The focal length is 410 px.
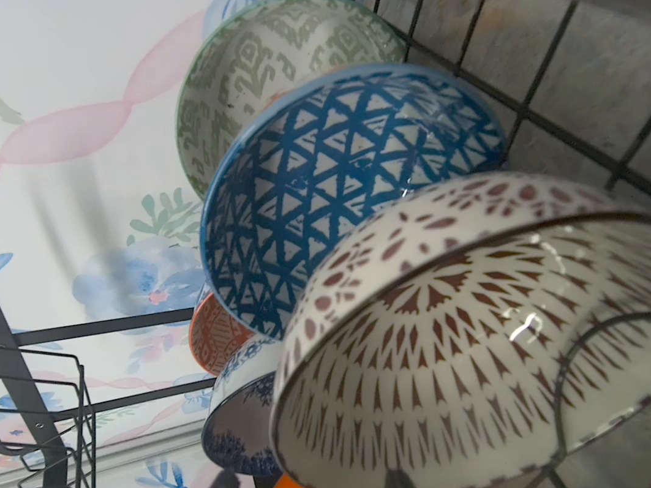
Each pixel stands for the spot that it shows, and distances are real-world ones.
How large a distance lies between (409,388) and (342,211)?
0.291 ft

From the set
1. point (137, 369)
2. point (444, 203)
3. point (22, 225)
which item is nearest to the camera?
point (444, 203)

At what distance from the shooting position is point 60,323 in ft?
1.36

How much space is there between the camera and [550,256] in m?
0.13

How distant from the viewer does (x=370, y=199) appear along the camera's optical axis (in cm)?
20.7

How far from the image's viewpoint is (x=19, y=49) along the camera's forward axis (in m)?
0.24

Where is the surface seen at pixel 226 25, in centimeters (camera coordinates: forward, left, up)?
(16.9, 4.1, 8.3)

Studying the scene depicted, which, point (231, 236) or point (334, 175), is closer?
point (231, 236)

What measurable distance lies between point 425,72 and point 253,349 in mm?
149

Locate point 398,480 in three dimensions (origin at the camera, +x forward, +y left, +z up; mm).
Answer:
(93, -17, -51)

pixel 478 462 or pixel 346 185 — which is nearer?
pixel 478 462

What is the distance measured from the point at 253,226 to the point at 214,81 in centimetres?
6.4

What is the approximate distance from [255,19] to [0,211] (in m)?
0.26

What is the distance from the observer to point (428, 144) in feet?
0.60

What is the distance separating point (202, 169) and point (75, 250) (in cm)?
21.9

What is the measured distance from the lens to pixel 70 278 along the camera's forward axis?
0.38 metres

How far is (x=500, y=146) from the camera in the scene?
146 mm

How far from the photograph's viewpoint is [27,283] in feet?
1.19

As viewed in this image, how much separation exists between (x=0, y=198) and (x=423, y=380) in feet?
1.05

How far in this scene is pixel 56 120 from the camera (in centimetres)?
27.1

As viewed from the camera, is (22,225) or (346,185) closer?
(346,185)

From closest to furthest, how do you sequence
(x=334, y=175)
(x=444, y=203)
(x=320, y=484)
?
1. (x=444, y=203)
2. (x=320, y=484)
3. (x=334, y=175)

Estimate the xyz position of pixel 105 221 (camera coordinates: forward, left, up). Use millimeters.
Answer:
(343, 186, 17)
